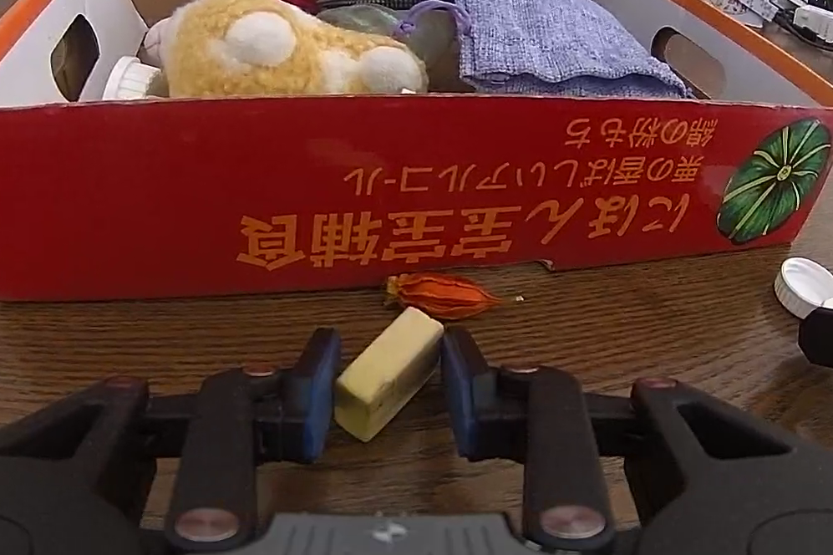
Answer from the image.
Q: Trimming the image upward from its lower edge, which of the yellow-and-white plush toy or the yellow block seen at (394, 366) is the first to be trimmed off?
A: the yellow block
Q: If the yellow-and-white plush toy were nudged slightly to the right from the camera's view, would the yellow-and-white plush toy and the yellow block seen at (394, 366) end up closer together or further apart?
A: closer together
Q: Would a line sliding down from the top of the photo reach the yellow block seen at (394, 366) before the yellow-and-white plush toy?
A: no
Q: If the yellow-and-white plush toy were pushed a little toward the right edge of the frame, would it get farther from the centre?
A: no
